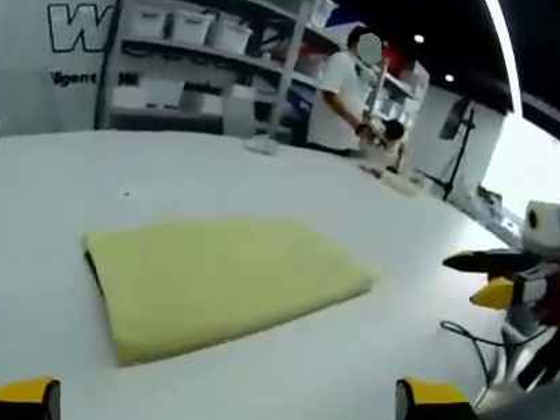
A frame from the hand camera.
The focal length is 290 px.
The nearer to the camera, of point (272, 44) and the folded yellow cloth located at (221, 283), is the folded yellow cloth located at (221, 283).
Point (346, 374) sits 25.9 centimeters from the camera.
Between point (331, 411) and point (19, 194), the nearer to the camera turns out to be point (331, 411).
